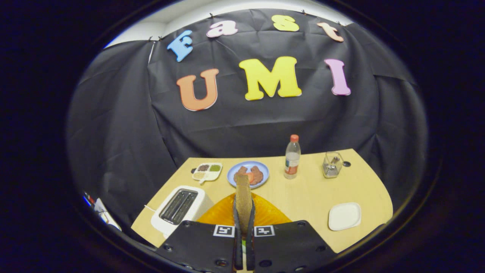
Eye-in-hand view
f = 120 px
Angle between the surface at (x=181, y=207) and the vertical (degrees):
79
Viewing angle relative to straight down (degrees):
68
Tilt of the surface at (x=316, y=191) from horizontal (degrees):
0
